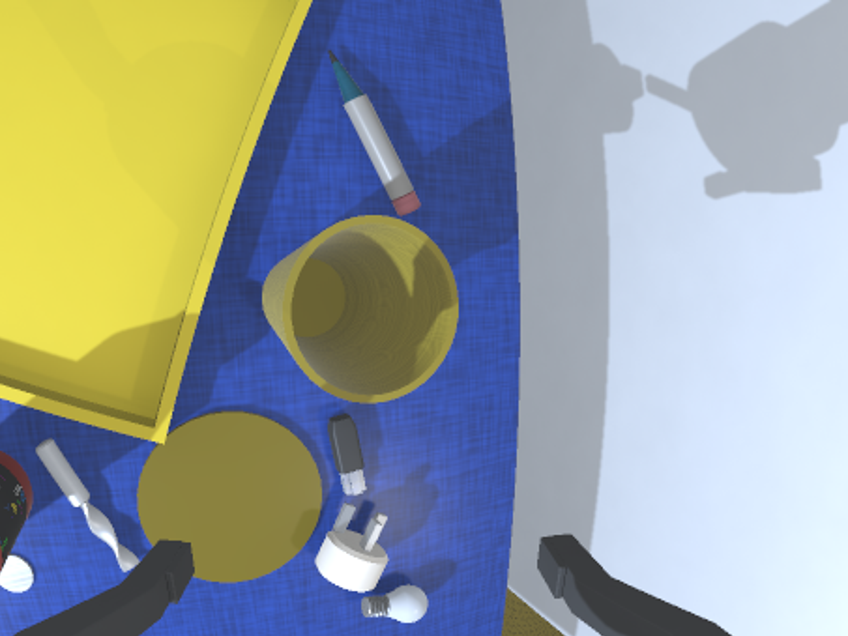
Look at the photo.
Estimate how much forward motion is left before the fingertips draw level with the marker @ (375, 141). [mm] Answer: 144 mm
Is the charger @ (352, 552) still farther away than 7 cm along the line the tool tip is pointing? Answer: yes
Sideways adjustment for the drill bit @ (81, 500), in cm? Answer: left by 14.6 cm
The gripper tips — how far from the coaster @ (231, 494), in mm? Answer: 148 mm
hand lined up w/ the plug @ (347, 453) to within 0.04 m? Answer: yes
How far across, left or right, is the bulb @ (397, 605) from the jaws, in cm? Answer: right by 2.2 cm
